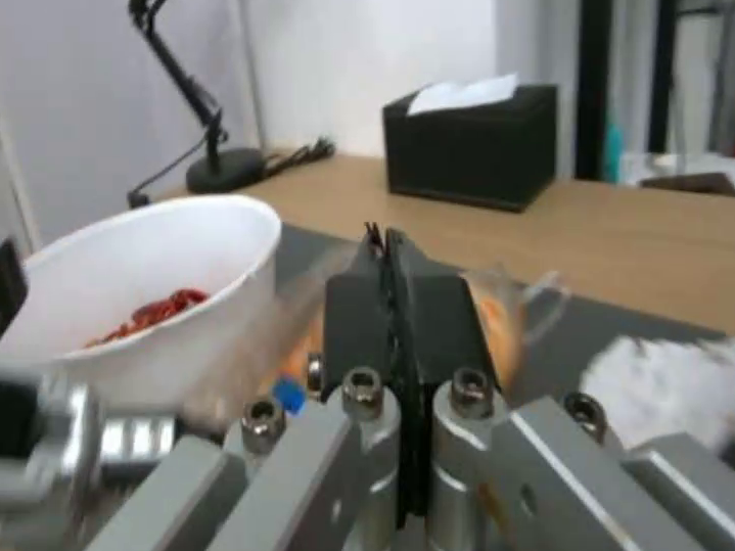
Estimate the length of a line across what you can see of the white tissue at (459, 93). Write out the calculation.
True size ~ 13.3 cm
Endpoints: (412, 100), (517, 86)
Size in pixels = sqrt((517 - 412)**2 + (100 - 86)**2) = 106 px
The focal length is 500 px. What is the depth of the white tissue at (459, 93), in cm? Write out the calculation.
Depth = focal length * true size / size in pixels = 500 * 13.3 / 106 = 62.7 cm
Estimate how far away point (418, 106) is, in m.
0.659
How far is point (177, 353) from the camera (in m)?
0.291
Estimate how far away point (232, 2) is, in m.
0.997
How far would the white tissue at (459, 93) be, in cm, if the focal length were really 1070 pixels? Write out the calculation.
Depth = focal length * true size / size in pixels = 1070 * 13.3 / 106 = 134.3 cm
